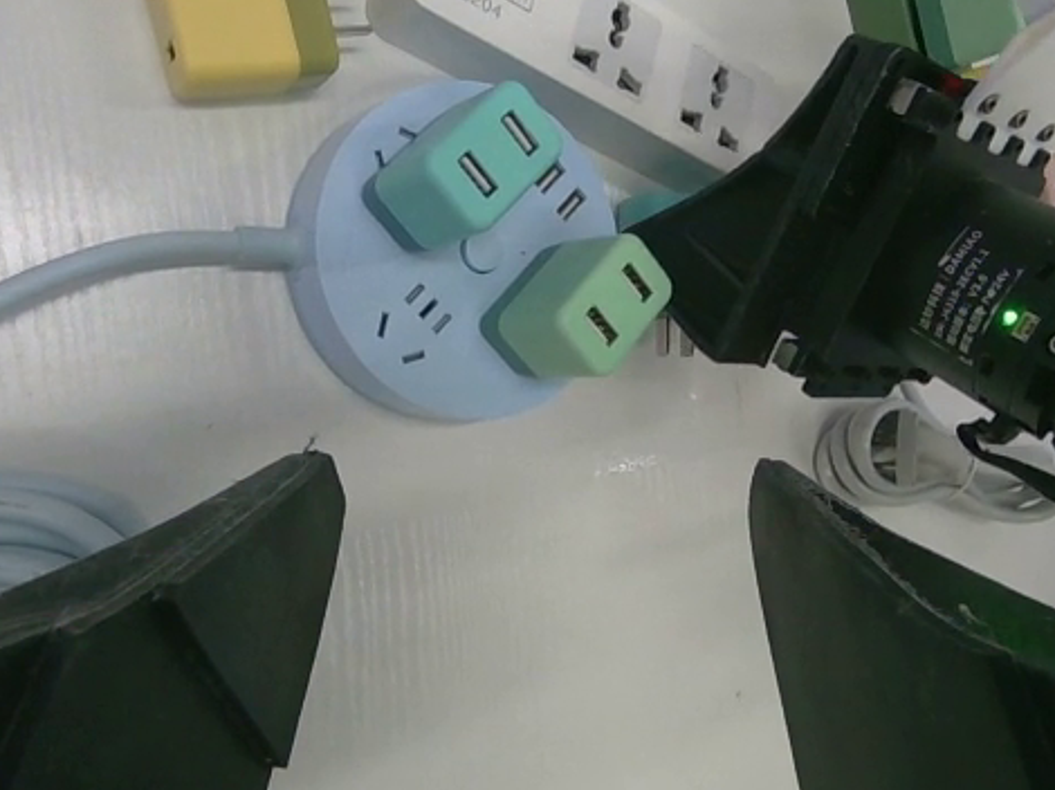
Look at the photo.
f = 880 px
Prompt: Working right-to-left across the frame, which of the yellow plug at pixel (241, 19) and the teal plug at pixel (571, 319) gets handled last, the teal plug at pixel (571, 319) or the yellow plug at pixel (241, 19)?
1. the teal plug
2. the yellow plug
Response: 2.

Prompt: If the photo were rotated 90 degrees clockwise, which would be further right: the teal plug at pixel (571, 319) or the yellow plug at pixel (241, 19)?
1. the teal plug
2. the yellow plug
Response: 2.

Prompt: Reading the image from right to left, which do you come to first, the yellow plug at pixel (241, 19) or the teal plug at pixel (571, 319)?
1. the yellow plug
2. the teal plug
Response: 2.

